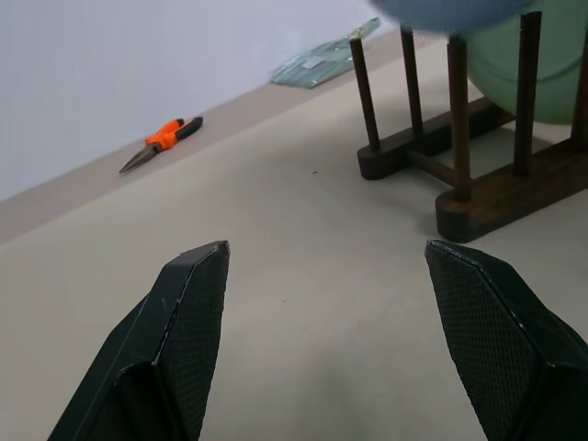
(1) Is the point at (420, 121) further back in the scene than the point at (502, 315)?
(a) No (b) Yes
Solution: (b)
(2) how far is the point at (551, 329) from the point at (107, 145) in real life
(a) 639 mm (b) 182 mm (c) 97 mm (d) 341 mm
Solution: (a)
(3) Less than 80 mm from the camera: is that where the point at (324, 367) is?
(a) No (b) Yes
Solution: (a)
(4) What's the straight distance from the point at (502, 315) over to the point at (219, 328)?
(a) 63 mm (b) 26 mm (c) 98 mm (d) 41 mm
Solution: (a)
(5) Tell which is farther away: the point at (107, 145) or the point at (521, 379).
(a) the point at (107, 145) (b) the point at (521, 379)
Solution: (a)
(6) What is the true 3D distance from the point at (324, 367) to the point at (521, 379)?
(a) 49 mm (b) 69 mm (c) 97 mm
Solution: (c)
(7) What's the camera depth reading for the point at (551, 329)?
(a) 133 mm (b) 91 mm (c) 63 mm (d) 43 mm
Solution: (c)
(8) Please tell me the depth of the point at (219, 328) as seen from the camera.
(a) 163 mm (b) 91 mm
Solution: (b)
